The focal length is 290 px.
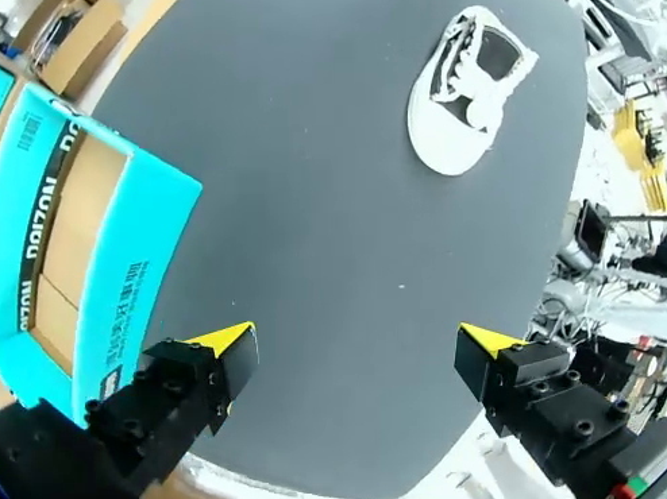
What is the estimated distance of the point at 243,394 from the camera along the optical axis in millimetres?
302

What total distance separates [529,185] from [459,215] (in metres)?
0.134

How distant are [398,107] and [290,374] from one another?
1.097 ft

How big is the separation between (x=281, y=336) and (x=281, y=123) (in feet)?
0.761

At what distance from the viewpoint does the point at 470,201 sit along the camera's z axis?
315 mm

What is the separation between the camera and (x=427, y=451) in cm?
34.1

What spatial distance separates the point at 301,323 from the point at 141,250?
18.0 cm

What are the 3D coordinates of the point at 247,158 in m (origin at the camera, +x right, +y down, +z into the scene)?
(-0.093, -0.095, 0.283)

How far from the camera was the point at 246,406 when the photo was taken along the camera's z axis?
0.303 meters

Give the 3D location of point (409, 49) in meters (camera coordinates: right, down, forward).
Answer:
(0.094, -0.257, 0.291)

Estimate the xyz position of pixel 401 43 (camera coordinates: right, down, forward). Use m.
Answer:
(0.083, -0.264, 0.289)

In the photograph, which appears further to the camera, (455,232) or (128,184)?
(455,232)

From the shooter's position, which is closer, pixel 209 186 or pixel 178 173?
pixel 178 173

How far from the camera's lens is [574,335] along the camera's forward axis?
0.890m

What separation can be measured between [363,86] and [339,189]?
127 mm

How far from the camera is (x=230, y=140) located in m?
0.280

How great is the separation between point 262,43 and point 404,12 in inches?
7.92

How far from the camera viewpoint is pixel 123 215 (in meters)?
0.156

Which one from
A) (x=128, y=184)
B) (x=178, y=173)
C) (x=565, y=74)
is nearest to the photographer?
(x=128, y=184)

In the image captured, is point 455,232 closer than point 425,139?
No

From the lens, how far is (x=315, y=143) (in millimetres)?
290

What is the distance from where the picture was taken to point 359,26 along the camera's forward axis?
282mm

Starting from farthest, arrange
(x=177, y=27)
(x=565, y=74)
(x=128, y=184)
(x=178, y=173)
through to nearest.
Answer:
1. (x=565, y=74)
2. (x=177, y=27)
3. (x=178, y=173)
4. (x=128, y=184)
